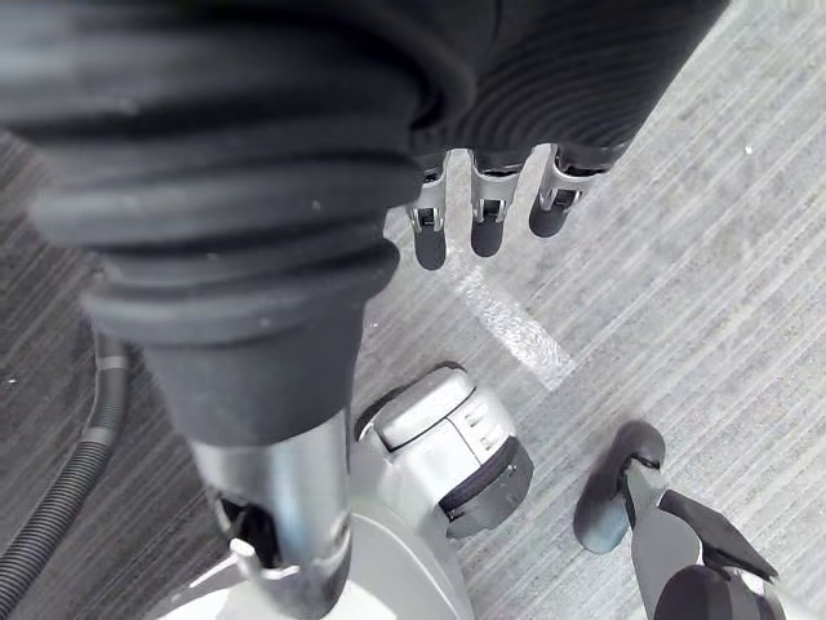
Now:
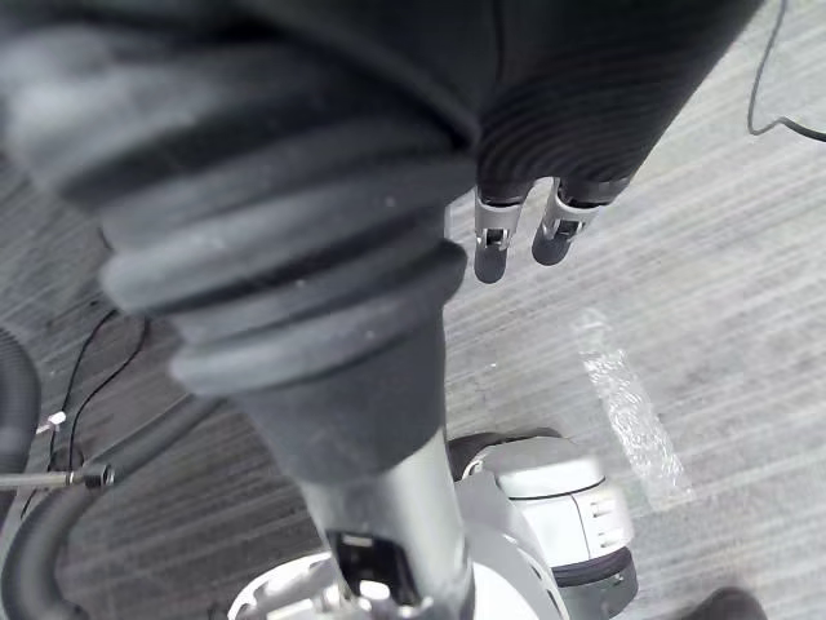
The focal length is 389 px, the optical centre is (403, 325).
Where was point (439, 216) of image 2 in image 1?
on the gripper
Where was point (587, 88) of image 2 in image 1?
on the gripper
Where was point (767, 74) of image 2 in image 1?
hidden
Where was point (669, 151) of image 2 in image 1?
hidden
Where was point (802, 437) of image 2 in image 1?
[637, 281]
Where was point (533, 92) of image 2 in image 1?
on the gripper
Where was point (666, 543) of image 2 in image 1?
[568, 411]
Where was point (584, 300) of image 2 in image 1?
hidden
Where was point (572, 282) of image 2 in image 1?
hidden
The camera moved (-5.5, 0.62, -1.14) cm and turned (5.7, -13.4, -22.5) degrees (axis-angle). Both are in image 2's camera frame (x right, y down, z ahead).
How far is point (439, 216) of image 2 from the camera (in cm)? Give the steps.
Same point in image 1: it moves with the camera, so can't triangulate
Depth by eye ≈ 6.0 cm
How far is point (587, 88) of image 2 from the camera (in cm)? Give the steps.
Same point in image 1: it moves with the camera, so can't triangulate
Depth by eye ≈ 6.0 cm
